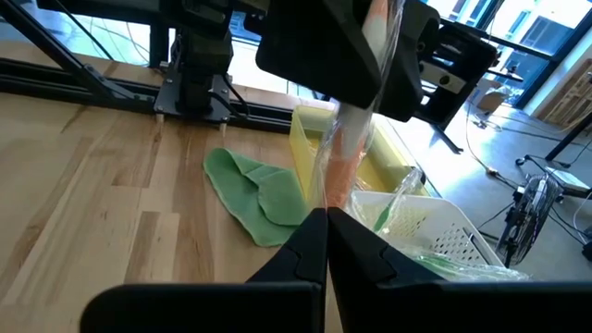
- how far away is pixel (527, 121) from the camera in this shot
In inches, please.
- 179.5 in
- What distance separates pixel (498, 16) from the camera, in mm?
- 3807 mm
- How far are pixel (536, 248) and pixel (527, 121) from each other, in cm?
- 337.8 cm
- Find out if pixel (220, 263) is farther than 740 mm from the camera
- No
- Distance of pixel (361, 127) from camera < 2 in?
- No
